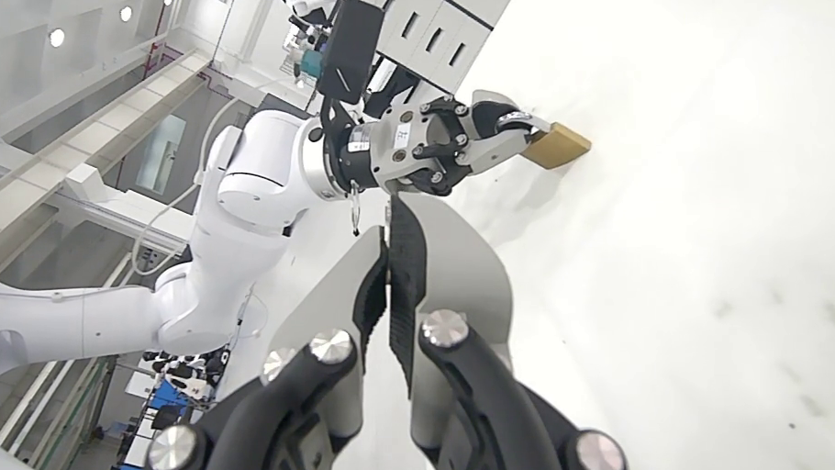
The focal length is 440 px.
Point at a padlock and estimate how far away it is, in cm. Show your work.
Location: (561, 147)
Edge pixels: (540, 165), (575, 132)
Size in the image = √((575 - 540)² + (165 - 132)²) = 48 px
Real size ≈ 3.6 cm
Distance = focal length · real size / size in the image = 440 · 3.6 / 48 = 33.0 cm
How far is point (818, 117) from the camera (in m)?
0.170
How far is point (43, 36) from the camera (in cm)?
429.8
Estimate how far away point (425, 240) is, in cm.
10.5
